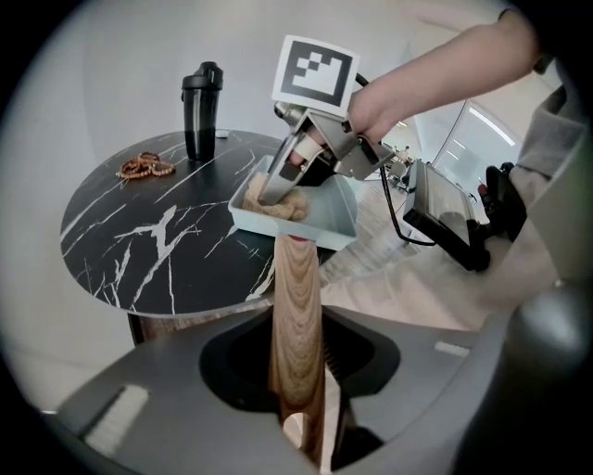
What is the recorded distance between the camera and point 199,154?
0.264 metres

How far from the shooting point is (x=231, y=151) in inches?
13.74

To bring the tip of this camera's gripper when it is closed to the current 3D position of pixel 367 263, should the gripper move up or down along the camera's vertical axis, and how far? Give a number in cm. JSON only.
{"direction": "down", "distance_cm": 16.3}

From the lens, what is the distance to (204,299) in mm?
111

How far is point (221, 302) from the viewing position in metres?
0.114

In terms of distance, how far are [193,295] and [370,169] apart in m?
0.239

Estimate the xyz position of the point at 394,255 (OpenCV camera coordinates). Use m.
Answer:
(1.030, 0.189, 1.287)

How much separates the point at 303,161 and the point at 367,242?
1.349 metres

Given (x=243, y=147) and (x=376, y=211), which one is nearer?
(x=243, y=147)

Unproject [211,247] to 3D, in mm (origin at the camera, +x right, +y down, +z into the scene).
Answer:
(-97, 11, 147)

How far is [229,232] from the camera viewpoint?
0.168 meters

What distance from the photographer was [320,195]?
284 millimetres

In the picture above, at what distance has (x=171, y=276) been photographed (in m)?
0.111

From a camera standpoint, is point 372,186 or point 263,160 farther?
point 372,186

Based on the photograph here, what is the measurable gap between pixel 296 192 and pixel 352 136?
112mm

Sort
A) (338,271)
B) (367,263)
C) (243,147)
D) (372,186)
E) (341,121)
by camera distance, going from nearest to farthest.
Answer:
(341,121) < (243,147) < (338,271) < (367,263) < (372,186)

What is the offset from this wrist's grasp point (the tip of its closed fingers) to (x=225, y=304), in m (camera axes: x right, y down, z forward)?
(-0.073, 0.009, 0.004)

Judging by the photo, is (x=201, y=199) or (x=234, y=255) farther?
(x=201, y=199)

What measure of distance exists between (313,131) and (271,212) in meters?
0.116

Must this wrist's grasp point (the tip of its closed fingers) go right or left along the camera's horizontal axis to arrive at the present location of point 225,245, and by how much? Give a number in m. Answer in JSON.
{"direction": "left", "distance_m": 0.091}

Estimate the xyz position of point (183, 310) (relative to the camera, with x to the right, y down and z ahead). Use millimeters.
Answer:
(-101, 65, 97)

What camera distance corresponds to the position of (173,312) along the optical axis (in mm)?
93

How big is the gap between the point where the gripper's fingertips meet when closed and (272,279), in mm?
49

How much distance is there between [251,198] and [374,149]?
0.174 meters

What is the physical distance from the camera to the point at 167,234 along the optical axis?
13.7 cm

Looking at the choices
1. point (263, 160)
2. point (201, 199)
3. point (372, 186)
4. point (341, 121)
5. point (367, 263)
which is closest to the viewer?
point (341, 121)

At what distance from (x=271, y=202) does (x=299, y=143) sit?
85mm
